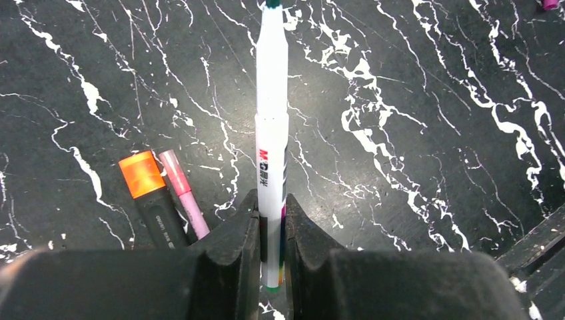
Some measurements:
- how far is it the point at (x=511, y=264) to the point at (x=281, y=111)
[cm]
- I'd say 35.1 cm.
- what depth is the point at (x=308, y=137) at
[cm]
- The depth is 27.2 cm.
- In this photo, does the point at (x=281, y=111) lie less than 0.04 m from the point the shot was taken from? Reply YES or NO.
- NO.
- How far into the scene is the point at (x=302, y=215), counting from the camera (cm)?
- The depth is 10.8 cm.
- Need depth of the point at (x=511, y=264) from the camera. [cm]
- It's 30.0 cm away.
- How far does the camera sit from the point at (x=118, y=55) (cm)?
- 25.0 cm.
